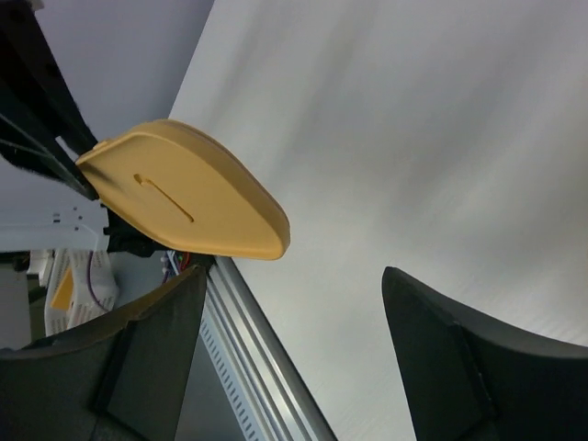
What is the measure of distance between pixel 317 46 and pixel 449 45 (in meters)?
0.183

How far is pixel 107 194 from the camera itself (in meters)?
0.265

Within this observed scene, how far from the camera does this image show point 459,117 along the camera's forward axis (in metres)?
0.330

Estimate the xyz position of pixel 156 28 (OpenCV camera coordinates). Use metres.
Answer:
(-0.278, -0.387, 0.702)

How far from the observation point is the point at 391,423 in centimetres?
35.7

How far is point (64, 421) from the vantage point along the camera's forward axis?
0.062 metres

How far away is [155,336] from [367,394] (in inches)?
13.41

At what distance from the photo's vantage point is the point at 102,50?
68.0cm

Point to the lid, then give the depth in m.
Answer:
(188,197), 0.206 m

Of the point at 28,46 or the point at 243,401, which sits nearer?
the point at 28,46

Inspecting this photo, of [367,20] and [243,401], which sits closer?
[367,20]

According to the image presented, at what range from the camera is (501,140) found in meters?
0.304

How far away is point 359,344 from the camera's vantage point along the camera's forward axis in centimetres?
39.0

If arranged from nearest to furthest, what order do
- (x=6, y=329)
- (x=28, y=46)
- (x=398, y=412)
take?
1. (x=28, y=46)
2. (x=398, y=412)
3. (x=6, y=329)

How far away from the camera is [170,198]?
221 millimetres

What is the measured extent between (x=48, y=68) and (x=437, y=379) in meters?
0.283

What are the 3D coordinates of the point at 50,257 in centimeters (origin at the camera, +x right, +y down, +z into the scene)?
(-92.7, 12.4, 133.2)

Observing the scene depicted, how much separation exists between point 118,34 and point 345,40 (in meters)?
0.489
